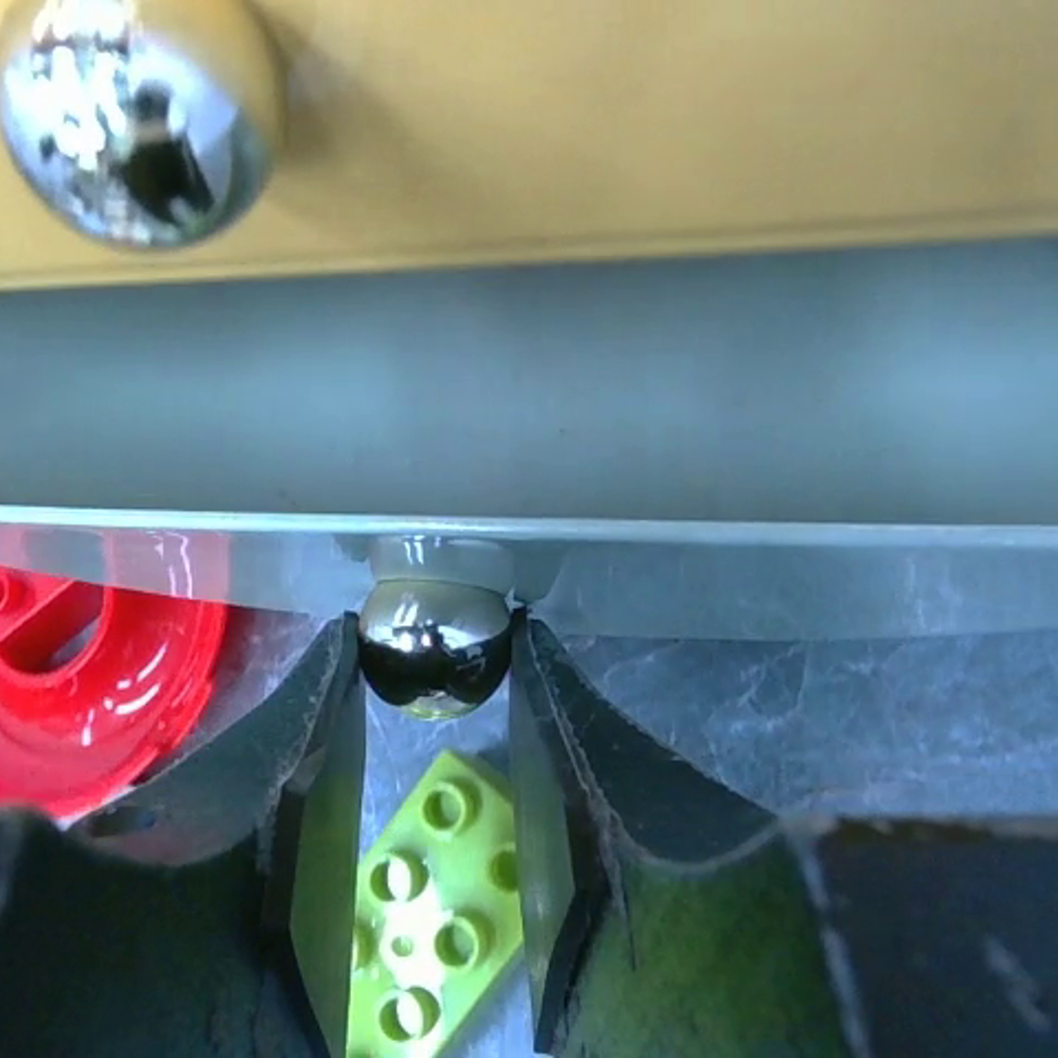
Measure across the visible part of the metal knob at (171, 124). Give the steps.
True size ≈ 2.1 cm
Edges: (1, 124), (276, 124)
Size in pixels = 276 - 1 = 275 px
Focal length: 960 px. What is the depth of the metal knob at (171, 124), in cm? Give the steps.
Depth = focal length · true size / size in pixels = 960 · 2.1 / 275 = 7.3 cm
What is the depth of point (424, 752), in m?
0.20
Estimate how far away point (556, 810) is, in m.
0.08
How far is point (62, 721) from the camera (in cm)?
21.2
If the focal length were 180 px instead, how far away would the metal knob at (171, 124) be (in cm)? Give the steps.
Depth = focal length · true size / size in pixels = 180 · 2.1 / 275 = 1.4 cm
